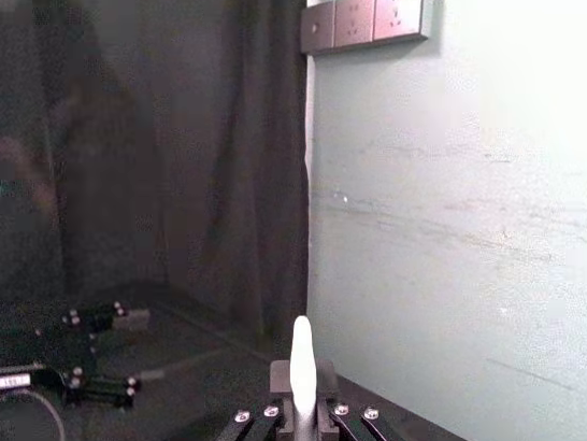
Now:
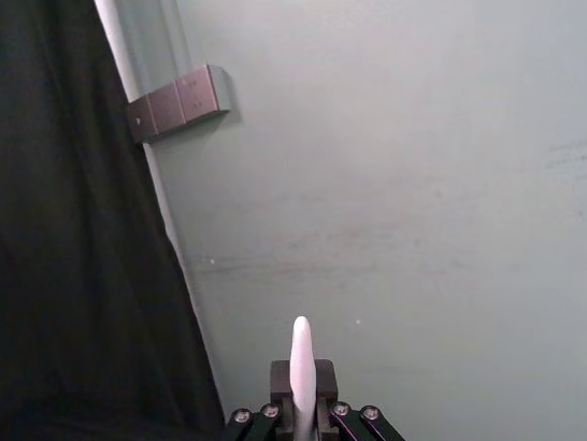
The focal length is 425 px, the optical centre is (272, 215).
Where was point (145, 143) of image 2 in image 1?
[310, 56]
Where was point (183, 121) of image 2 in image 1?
[369, 38]
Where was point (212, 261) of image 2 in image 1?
[345, 199]
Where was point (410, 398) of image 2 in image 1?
[535, 408]
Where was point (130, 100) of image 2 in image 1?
[310, 3]
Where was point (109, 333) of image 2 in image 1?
[221, 239]
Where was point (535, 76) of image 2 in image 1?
out of view
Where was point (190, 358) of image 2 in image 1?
[291, 289]
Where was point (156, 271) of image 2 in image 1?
[283, 192]
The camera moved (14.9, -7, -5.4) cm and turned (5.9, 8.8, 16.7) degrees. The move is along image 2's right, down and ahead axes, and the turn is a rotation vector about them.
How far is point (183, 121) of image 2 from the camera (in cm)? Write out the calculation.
In image 1: (369, 38)
Lens distortion: small
Corrected for the turn = (369, 38) rotated by (-5.9, -8.8, -16.7) degrees = (255, 79)
Shift in x = 255 - 183 = 72 px
Pixels from centre = 255 - 272 = -17 px
Depth = (focal length * move right - pixels from centre * move ahead) / shift = (425 * 14.9 - (-17) * (-5.4)) / 72 = (6332.5 - 91.8) / 72 = 6240.7 / 72 = 86.7 cm
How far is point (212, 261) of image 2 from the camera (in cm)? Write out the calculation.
In image 1: (345, 199)
Lens distortion: small
Corrected for the turn = (345, 199) rotated by (-5.9, -8.8, -16.7) degrees = (279, 232)
Shift in x = 279 - 212 = 67 px
Pixels from centre = 279 - 272 = 7 px
Depth = (focal length * move right - pixels from centre * move ahead) / shift = (425 * 14.9 - 7 * (-5.4)) / 67 = (6332.5 - (-37.8)) / 67 = 6370.3 / 67 = 95.1 cm
